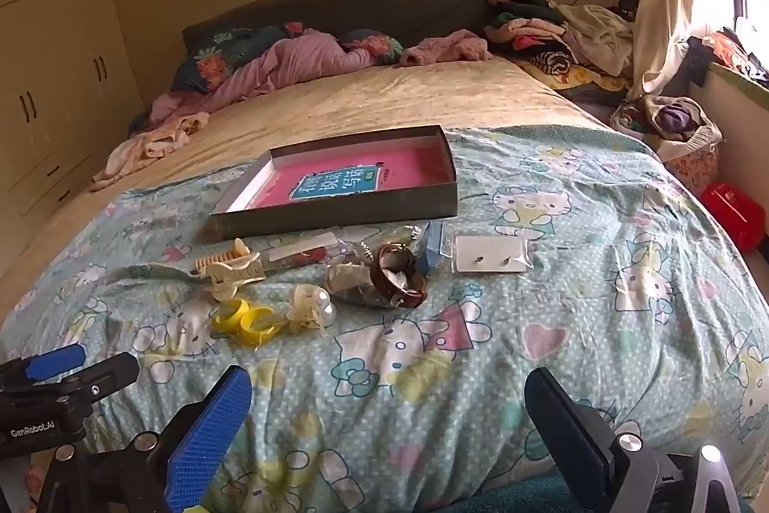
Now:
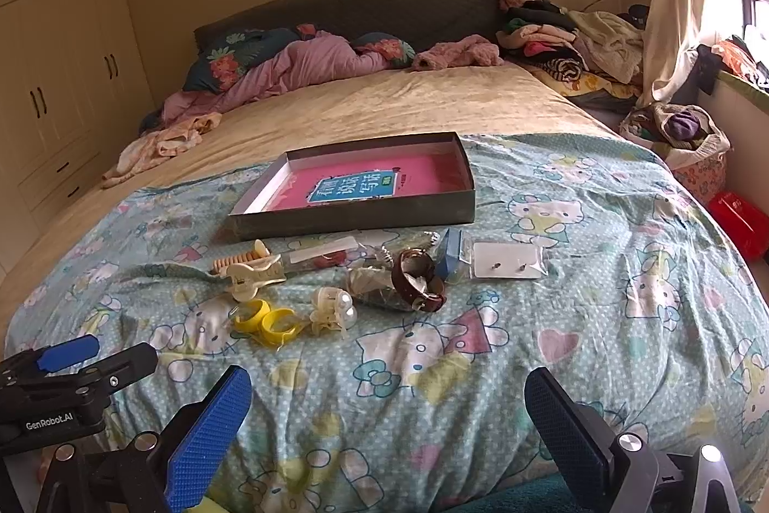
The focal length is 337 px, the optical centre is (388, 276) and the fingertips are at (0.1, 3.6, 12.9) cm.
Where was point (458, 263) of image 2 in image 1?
[439, 258]
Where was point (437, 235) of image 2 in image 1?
[418, 230]
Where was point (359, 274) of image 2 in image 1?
[337, 271]
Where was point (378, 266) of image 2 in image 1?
[357, 262]
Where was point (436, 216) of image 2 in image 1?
[419, 210]
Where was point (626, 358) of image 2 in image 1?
[616, 353]
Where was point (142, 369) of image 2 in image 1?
[123, 378]
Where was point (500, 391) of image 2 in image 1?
[483, 389]
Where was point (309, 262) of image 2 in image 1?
[288, 259]
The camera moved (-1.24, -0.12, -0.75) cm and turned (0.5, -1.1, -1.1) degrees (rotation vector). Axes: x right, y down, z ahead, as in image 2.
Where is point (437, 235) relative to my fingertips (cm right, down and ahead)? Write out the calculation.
Match in image 1: (418, 230)
Lens distortion: small
Without the rotation = (418, 230) rotated by (-0.5, 1.1, 1.1) degrees = (425, 234)
Parallax in x = 425 - 437 = -12 px
Pixels from centre = 425 - 388 = 37 px
Depth = (focal length * move right - pixels from centre * move ahead) / parallax = (337 * (-1.24) - 37 * (-0.75)) / (-12) = (-417.88 - (-27.75)) / (-12) = -390.13 / (-12) = 32.5 cm
Right of the camera = (x - centre x) * depth / focal length = (437 - 388) * 32.5 / 337 = 4.7 cm
Down from the camera = (y - centre y) * depth / focal length = (235 - 276) * 32.5 / 337 = -4.0 cm
From the fingertips = (right, down, depth) - fingertips = (4.7, -4.0, 32.5) - (0.1, 3.6, 12.9) = (4.6, -7.6, 19.6) cm
Is that point where the fingertips would close? no
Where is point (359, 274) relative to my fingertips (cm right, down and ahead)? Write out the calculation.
Match in image 1: (337, 271)
Lens distortion: small
Without the rotation = (337, 271) rotated by (-0.5, 1.1, 1.1) degrees = (344, 273)
Parallax in x = 344 - 359 = -15 px
Pixels from centre = 344 - 388 = -44 px
Depth = (focal length * move right - pixels from centre * move ahead) / parallax = (337 * (-1.24) - (-44) * (-0.75)) / (-15) = (-417.88 - 33) / (-15) = -450.88 / (-15) = 30.1 cm
Right of the camera = (x - centre x) * depth / focal length = (359 - 388) * 30.1 / 337 = -2.6 cm
Down from the camera = (y - centre y) * depth / focal length = (274 - 276) * 30.1 / 337 = -0.2 cm
From the fingertips = (right, down, depth) - fingertips = (-2.6, -0.2, 30.1) - (0.1, 3.6, 12.9) = (-2.7, -3.8, 17.2) cm
Is that point where the fingertips would close? no
